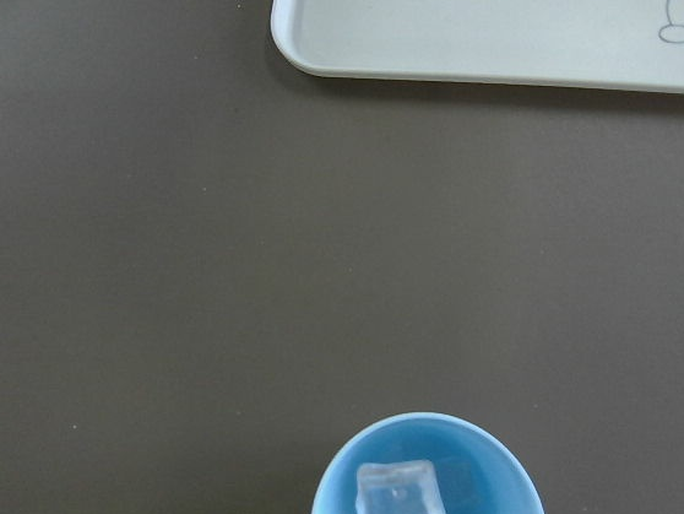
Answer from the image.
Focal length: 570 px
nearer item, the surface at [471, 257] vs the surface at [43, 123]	the surface at [471, 257]
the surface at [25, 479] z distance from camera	28 cm
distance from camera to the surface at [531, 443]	26 cm
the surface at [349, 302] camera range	29 cm
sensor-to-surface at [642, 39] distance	31 cm
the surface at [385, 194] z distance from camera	30 cm
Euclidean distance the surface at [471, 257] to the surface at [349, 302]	7 cm
